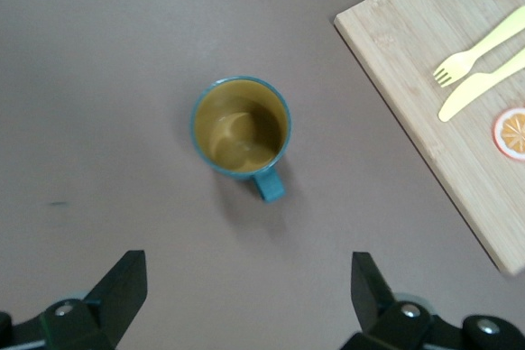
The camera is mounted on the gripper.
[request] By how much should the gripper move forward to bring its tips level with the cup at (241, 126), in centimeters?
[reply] roughly 22.3 centimeters
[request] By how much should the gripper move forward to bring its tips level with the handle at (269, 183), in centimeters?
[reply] roughly 13.6 centimeters
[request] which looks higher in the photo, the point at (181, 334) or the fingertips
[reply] the fingertips
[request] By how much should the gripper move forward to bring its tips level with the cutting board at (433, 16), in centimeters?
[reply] roughly 25.6 centimeters
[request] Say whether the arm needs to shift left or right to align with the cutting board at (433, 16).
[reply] right
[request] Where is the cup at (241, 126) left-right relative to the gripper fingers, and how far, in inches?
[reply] left: 0.9 inches
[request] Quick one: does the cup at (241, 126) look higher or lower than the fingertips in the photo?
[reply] higher
